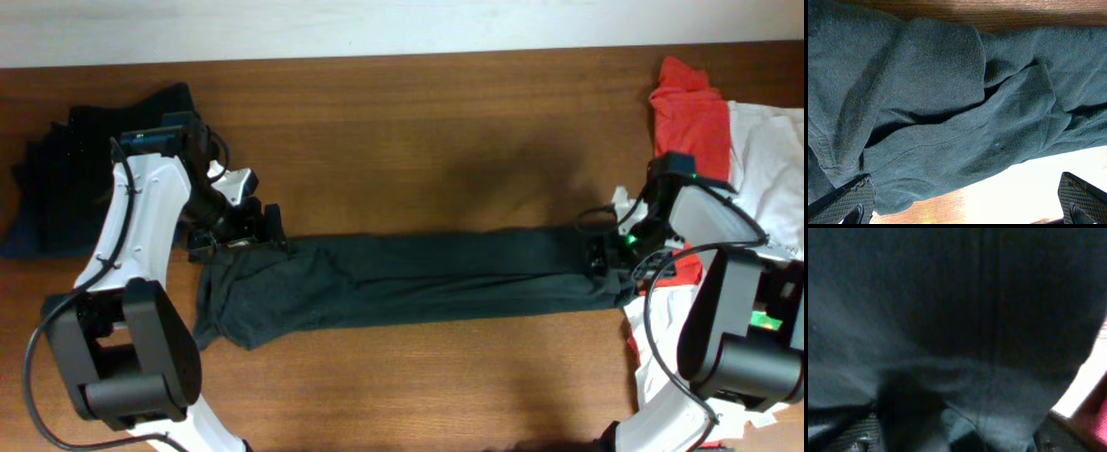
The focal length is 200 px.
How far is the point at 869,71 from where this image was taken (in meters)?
0.13

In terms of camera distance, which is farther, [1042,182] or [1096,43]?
[1042,182]

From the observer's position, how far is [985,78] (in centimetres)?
15.5

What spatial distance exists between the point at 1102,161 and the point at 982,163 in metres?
0.23

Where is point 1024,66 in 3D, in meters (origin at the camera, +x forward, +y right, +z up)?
(0.165, 0.056, 0.037)

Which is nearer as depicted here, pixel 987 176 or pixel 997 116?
pixel 997 116

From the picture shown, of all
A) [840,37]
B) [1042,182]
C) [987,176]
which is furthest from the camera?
[1042,182]

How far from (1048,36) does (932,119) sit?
0.378ft

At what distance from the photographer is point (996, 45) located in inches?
5.77

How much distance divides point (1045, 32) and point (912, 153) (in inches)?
5.86

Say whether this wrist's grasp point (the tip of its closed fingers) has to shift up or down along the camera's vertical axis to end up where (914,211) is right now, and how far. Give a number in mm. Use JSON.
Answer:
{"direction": "down", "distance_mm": 91}

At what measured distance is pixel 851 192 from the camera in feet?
0.26

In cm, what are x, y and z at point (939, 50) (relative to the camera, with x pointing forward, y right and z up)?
(13.5, -1.2, 4.1)

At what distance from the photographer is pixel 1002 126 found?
0.624 feet

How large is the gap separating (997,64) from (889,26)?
0.260 feet

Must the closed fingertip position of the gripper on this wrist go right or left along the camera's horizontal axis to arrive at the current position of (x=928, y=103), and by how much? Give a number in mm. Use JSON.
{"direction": "left", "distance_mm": 26}

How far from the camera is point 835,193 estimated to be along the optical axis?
7.5 cm

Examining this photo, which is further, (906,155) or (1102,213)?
(906,155)

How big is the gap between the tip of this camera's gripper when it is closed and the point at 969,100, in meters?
0.08

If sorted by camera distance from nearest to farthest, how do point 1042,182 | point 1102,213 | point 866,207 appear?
point 1102,213 < point 866,207 < point 1042,182

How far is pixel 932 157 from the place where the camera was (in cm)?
18.2

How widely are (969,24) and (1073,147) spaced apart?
204 mm

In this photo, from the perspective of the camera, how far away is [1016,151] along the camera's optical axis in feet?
0.68

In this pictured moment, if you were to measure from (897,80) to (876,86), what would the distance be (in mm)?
13

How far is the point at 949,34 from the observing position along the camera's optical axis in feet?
0.44

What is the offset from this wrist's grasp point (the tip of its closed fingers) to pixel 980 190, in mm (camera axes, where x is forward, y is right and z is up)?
(171, 26, -70)

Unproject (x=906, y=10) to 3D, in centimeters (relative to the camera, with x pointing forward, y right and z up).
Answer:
(14.0, -3.4, 7.0)
